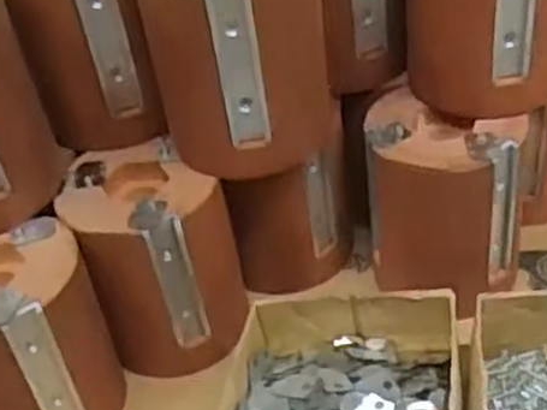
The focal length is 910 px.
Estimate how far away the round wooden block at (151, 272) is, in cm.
46.4
